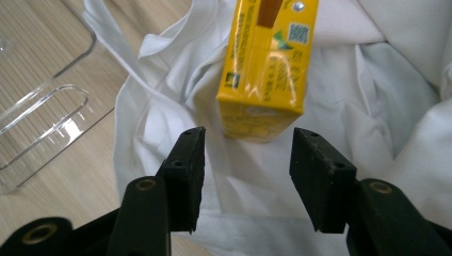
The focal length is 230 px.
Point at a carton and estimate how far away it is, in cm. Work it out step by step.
Position in the image: (269, 59)
Edges: (225, 62), (306, 74)
Size in the image = sqrt((306 - 225)^2 + (74 - 62)^2) = 82 px
True size ≈ 3.7 cm
Depth = focal length * true size / size in the image = 230 * 3.7 / 82 = 10.4 cm
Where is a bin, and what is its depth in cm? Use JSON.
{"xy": [43, 100], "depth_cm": 22.0}
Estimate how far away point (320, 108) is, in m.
0.210
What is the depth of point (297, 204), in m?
0.190
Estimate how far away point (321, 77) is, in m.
0.215
